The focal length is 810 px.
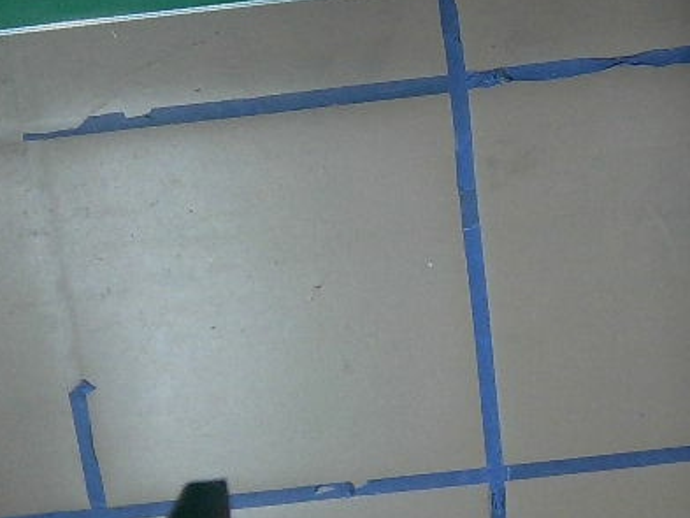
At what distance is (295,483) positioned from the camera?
1.699ft

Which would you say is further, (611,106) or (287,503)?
(287,503)

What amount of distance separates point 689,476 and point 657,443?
1.19 inches

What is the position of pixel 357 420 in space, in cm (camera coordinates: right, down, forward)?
(0.8, 9.8, 50.5)

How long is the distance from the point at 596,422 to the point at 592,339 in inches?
2.07

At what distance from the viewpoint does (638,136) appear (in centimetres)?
45.1

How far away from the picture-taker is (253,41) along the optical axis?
45.6 centimetres

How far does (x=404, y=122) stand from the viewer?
46.0 centimetres

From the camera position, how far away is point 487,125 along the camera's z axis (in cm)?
45.6

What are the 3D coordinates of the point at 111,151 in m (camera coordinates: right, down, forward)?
(-0.134, -0.062, 0.478)

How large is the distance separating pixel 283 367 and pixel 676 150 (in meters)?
0.265

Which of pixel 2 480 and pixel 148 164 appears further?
pixel 2 480

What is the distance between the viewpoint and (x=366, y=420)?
504 millimetres

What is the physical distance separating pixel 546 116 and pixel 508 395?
0.170 meters

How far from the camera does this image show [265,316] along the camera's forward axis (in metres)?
0.494

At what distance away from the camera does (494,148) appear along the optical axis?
0.459 m

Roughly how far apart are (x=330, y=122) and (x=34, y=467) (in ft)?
0.928

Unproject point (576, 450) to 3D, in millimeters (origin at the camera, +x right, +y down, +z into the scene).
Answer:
(142, 118, 498)

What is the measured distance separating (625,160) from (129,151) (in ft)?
0.941

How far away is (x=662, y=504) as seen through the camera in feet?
1.647
